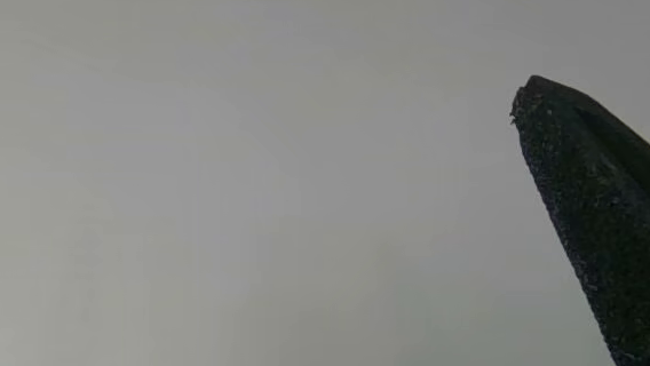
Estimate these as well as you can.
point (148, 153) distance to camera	311 millimeters
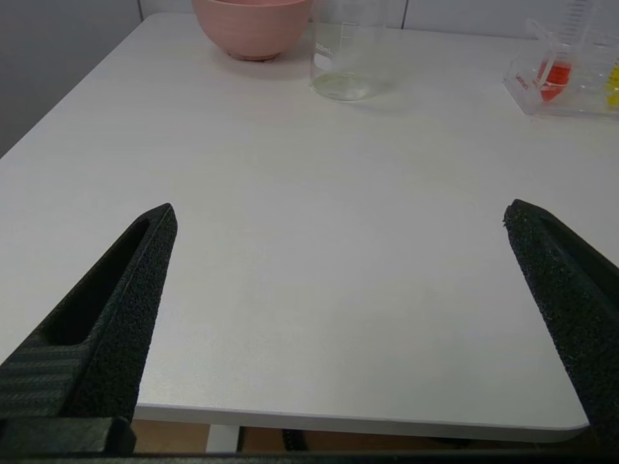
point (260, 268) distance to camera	277 millimeters
